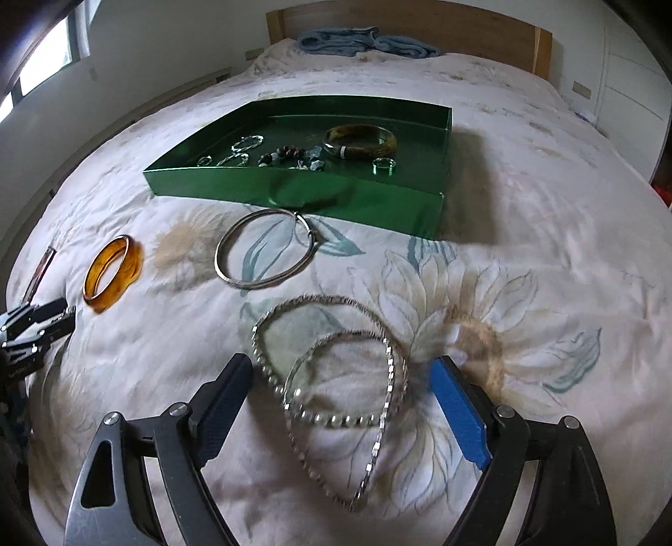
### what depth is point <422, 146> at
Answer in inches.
The camera is 9.1 in from point <422, 146>.

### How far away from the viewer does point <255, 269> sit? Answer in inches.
Roughly 5.8 in from the viewpoint.

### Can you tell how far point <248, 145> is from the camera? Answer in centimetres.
It's 25.9 cm away.

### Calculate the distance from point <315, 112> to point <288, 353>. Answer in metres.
~0.336 m

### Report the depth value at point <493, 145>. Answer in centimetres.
The depth is 23.3 cm.

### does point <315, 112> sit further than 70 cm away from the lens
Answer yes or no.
no

